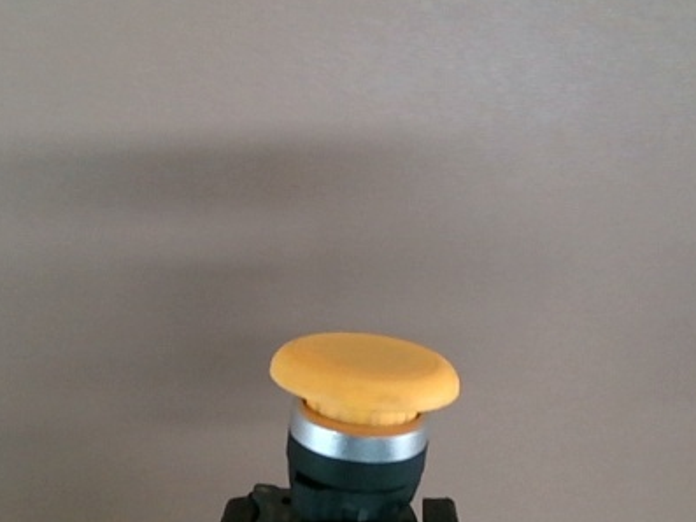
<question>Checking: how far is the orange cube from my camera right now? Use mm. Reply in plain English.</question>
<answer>There isn't an orange cube in this view.</answer>
<question>Locate the orange-yellow cap with one point.</question>
<answer>(365, 372)</answer>
